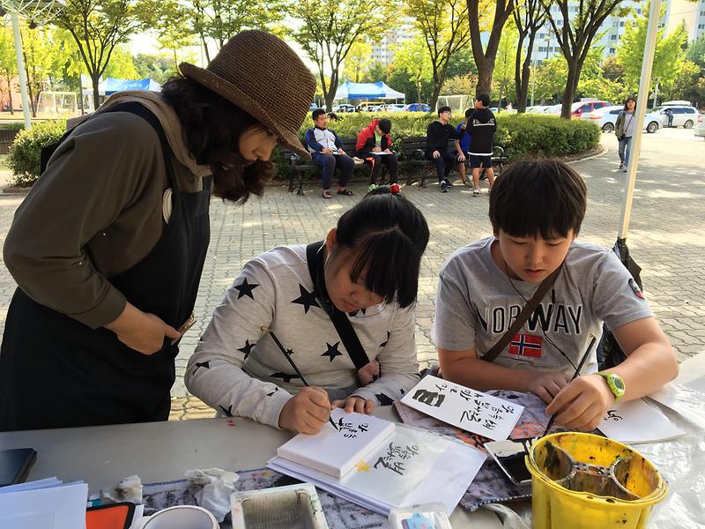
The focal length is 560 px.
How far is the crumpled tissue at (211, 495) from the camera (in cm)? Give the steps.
Edges: (218, 468), (218, 523)
Physical size ~ 10.0 cm
Size in pixels = 523 - 468 = 55 px
Distance = focal length * physical size / size in pixels = 560 * 10.0 / 55 = 101.8 cm
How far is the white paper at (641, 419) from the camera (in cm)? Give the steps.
Edges: (597, 428), (672, 421)
Physical size ~ 17.8 cm
Size in pixels = sqrt((672 - 597)**2 + (428 - 421)**2) = 75 px
Distance = focal length * physical size / size in pixels = 560 * 17.8 / 75 = 132.9 cm
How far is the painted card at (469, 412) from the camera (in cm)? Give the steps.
Edges: (411, 388), (515, 425)
Physical size ~ 27.2 cm
Size in pixels = sqrt((515 - 411)**2 + (425 - 388)**2) = 110 px
Distance = focal length * physical size / size in pixels = 560 * 27.2 / 110 = 138.5 cm
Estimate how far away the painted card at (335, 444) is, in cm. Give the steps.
Edges: (276, 455), (394, 424)
Physical size ~ 25.5 cm
Size in pixels = sqrt((394 - 276)**2 + (455 - 424)**2) = 122 px
Distance = focal length * physical size / size in pixels = 560 * 25.5 / 122 = 117.0 cm
